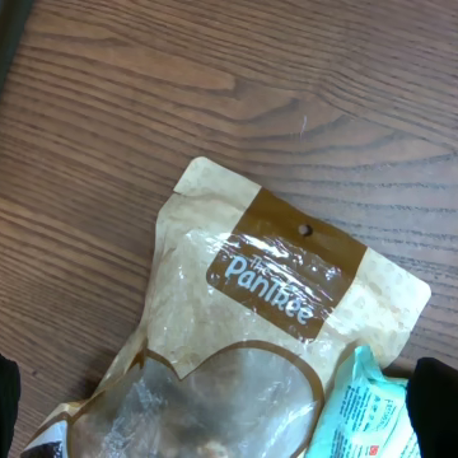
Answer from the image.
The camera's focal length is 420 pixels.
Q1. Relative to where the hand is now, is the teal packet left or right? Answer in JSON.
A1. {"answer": "right"}

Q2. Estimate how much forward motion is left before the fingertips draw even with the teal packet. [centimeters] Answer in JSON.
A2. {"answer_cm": 6.9}

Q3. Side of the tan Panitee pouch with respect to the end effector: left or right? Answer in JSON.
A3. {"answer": "right"}

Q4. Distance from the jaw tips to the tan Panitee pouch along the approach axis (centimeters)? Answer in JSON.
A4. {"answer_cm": 11.4}

